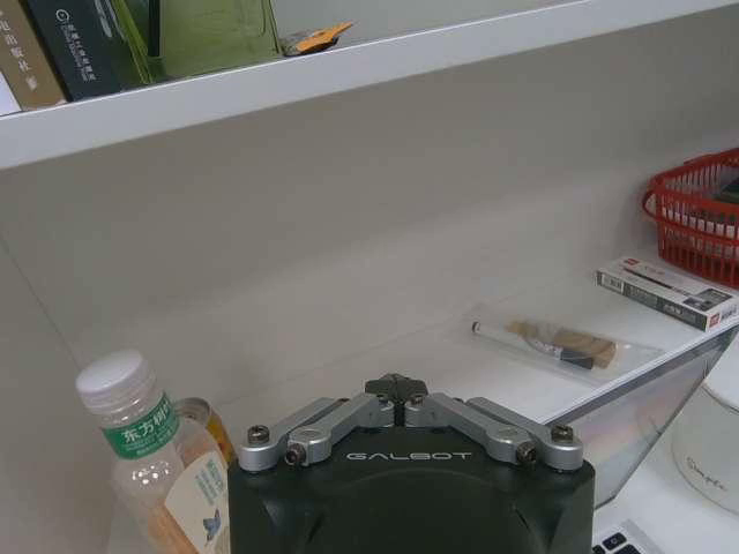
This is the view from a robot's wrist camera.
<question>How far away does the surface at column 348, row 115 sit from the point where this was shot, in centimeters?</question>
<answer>45.2cm.</answer>
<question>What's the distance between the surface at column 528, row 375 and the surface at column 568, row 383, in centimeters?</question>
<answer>4.1cm.</answer>
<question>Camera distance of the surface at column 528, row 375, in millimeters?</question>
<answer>490mm.</answer>
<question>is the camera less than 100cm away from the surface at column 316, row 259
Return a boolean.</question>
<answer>True</answer>
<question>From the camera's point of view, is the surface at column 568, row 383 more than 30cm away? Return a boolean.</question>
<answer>True</answer>
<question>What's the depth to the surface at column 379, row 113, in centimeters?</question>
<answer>46.2cm.</answer>
